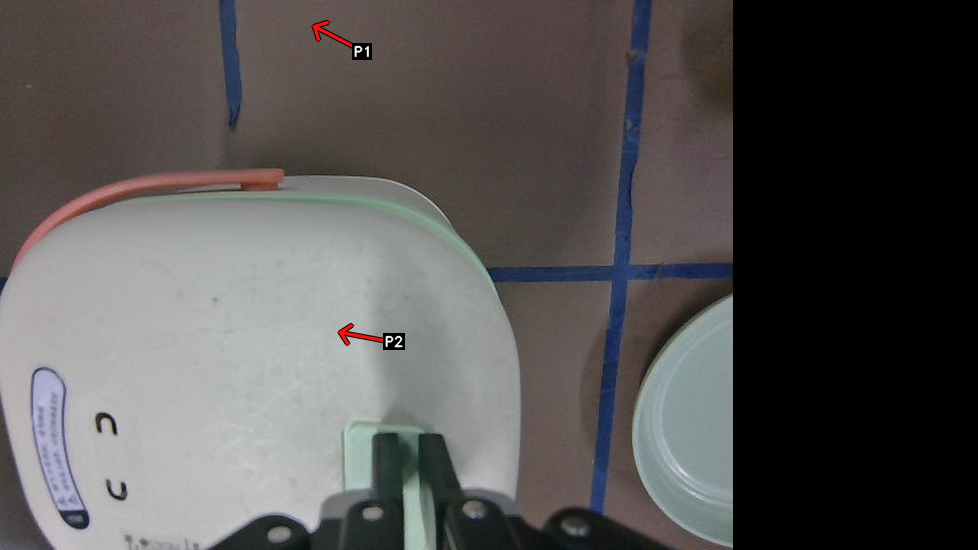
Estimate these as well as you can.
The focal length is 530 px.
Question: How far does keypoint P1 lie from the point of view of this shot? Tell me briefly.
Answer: 0.313 meters, roughly.

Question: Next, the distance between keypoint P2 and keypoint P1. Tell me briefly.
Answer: Straight line: 0.227 meters.

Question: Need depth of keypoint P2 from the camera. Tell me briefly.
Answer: Around 0.158 meters.

